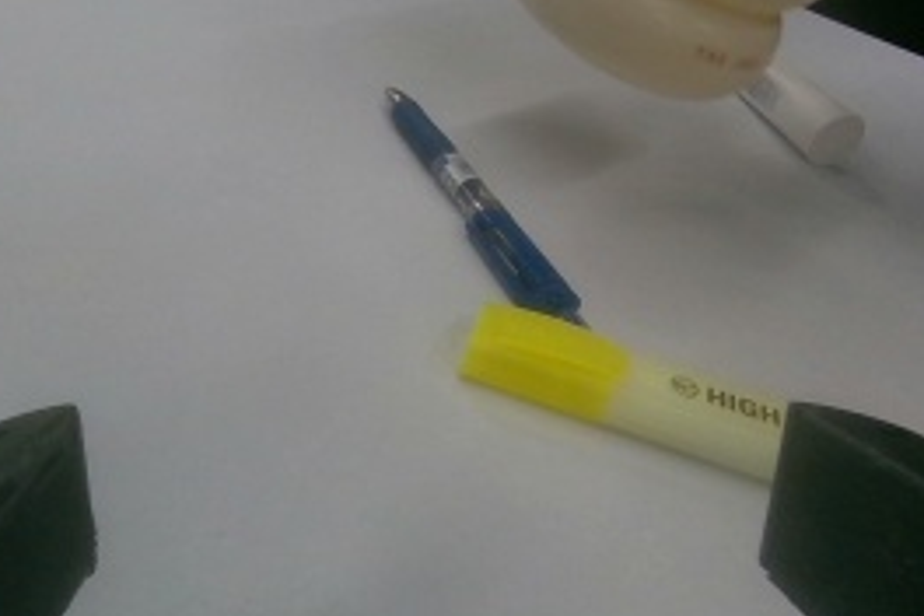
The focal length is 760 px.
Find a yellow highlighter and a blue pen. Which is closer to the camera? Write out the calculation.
Yellow highlighter: pixel (537, 358), depth ≈ 19.8 cm
Blue pen: pixel (537, 288), depth ≈ 23.0 cm
Comparison: 19.8 < 23.0
Closer to the camera: yellow highlighter
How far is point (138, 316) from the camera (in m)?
0.205
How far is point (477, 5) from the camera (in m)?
0.419
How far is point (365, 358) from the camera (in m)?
0.208
